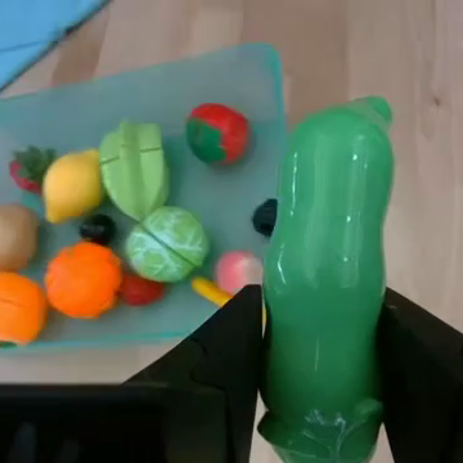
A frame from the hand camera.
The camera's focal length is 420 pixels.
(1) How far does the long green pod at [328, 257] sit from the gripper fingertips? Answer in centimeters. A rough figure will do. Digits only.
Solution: 3
